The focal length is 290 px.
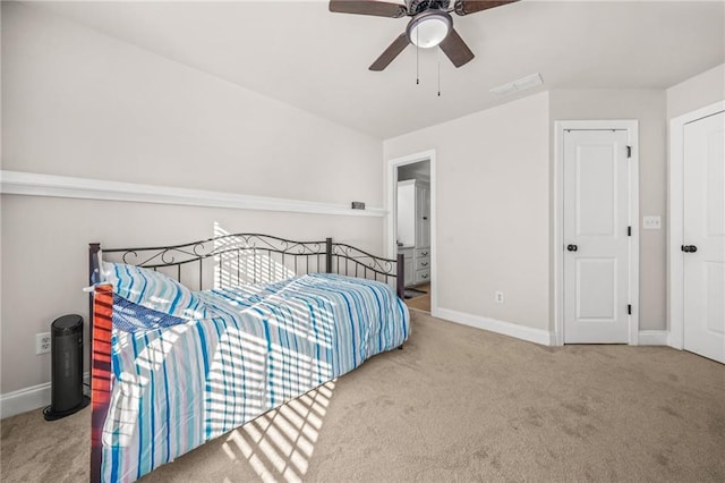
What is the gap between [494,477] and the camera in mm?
1203

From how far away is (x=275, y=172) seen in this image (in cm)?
285

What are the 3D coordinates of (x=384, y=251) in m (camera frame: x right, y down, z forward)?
(0.31, 0.14, 4.07)

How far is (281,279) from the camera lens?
2.83m

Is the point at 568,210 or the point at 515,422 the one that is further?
the point at 568,210

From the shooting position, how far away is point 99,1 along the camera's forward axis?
1647 millimetres

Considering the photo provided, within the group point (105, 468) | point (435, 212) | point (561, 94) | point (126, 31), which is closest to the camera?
point (105, 468)

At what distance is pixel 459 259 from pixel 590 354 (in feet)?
4.61

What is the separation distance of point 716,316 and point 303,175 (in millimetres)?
3771

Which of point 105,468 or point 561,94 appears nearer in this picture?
point 105,468

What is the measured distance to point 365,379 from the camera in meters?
2.01

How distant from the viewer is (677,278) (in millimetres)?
2535

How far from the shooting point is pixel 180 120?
224cm

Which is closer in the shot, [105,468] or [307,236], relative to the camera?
[105,468]

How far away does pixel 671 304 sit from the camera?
2582mm

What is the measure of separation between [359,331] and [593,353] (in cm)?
202

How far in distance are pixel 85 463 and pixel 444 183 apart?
348 cm

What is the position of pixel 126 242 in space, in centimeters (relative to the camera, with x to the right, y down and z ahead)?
(-162, 0, 198)

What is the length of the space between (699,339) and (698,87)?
6.81 feet

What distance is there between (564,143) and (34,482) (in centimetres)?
398

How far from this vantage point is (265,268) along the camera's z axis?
273 cm

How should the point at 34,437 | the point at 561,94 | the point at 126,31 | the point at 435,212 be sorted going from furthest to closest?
1. the point at 435,212
2. the point at 561,94
3. the point at 126,31
4. the point at 34,437

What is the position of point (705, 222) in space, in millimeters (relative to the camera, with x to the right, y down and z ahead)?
(2812, -153, 2371)
